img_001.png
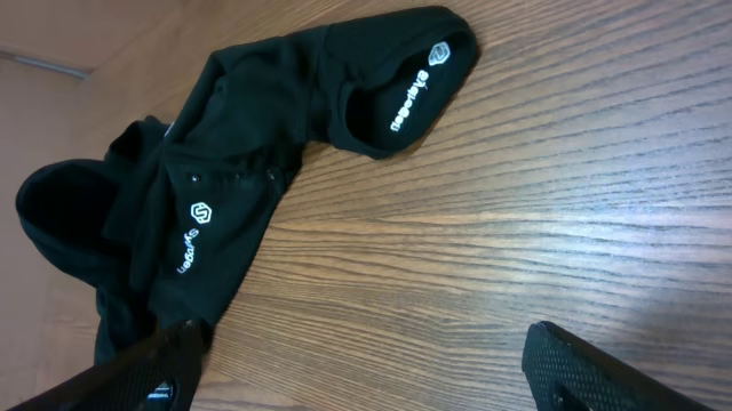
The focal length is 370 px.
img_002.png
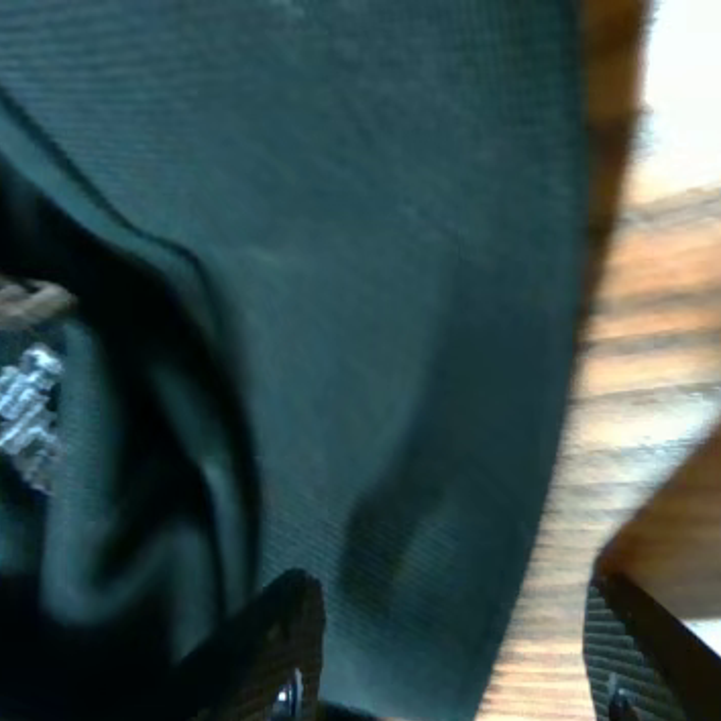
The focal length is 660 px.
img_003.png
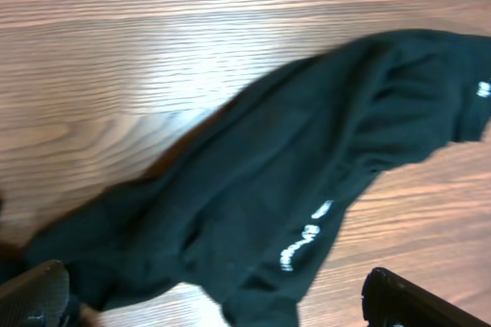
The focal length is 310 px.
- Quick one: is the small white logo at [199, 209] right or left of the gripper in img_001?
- Left.
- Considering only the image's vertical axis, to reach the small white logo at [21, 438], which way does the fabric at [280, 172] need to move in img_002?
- Down.
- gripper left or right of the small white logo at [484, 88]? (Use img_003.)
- Left.
